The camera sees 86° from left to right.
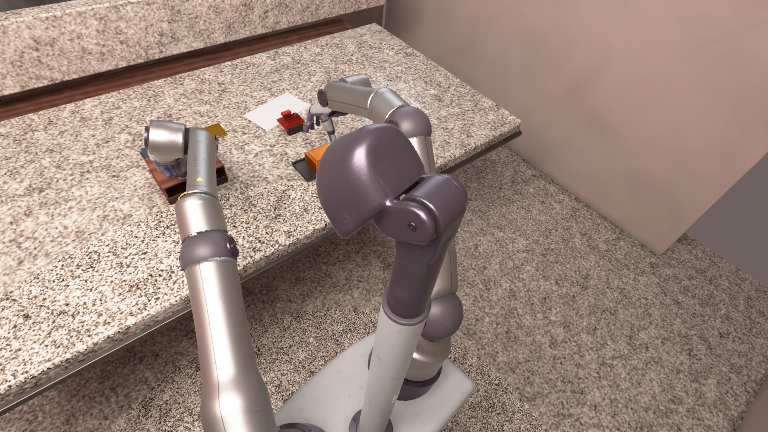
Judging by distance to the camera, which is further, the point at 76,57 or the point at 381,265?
the point at 381,265

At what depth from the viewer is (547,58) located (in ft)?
7.55

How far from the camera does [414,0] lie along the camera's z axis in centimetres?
288.8

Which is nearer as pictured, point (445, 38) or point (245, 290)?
point (245, 290)

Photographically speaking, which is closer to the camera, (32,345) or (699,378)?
(32,345)

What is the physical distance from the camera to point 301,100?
1604mm

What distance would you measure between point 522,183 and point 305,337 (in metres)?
1.62

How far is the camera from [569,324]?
1958 mm

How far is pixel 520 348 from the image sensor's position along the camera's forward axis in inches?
72.98

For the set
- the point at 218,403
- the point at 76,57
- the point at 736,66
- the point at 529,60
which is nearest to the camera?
the point at 218,403

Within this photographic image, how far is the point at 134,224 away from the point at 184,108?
1.808 feet

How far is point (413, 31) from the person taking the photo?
302.6cm

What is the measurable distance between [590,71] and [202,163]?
2.07 m

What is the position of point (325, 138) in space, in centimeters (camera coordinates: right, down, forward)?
(-21.0, -27.8, 147.1)

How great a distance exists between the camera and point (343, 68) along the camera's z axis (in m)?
1.79

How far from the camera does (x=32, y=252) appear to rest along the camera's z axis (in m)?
1.06

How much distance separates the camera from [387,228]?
13.04 inches

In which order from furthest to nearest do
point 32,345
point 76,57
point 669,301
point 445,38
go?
point 445,38 > point 669,301 > point 76,57 > point 32,345

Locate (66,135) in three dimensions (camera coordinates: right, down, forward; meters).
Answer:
(-1.048, -0.266, 1.355)

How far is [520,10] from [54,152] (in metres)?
2.28

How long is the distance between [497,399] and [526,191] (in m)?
1.30

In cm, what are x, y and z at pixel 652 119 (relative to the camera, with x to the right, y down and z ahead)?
(131.5, -47.3, 201.1)

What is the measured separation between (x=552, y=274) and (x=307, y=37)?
174.6 cm
